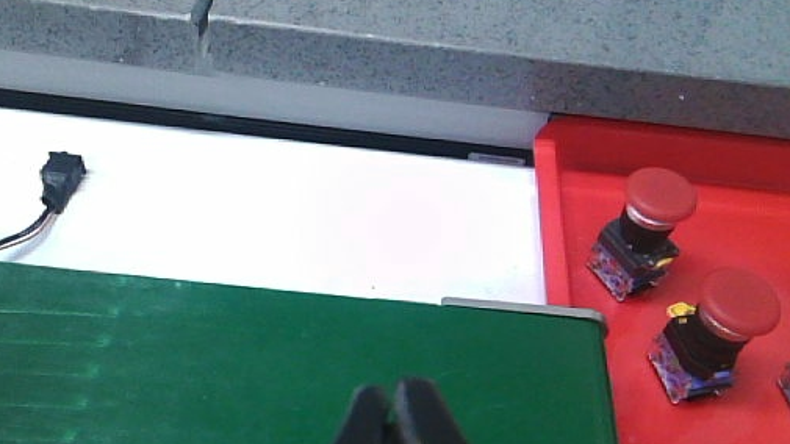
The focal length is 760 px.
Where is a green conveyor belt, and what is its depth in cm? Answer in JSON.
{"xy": [104, 435], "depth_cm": 30.8}
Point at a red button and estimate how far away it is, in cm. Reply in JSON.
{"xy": [740, 305], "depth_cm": 36.2}
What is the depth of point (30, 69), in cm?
51.7
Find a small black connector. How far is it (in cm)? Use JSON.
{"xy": [63, 172], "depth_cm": 47.6}
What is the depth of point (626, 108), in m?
0.47
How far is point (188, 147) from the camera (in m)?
0.52
